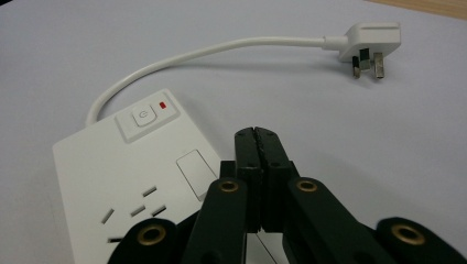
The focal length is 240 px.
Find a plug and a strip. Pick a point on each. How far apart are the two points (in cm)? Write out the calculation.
Plug: at (368, 44), depth ≈ 17.3 cm
Strip: at (132, 182), depth ≈ 13.0 cm
Difference across the image ≈ 17.8 cm
Depth difference = 17.3 - 13.0 = 4.3 cm
Total distance = sqrt(difference across the image^2 + depth difference^2) = sqrt(17.8^2 + 4.3^2) = 18.3 cm
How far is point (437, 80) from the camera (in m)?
0.182
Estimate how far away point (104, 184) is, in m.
0.131
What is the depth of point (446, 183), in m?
0.136
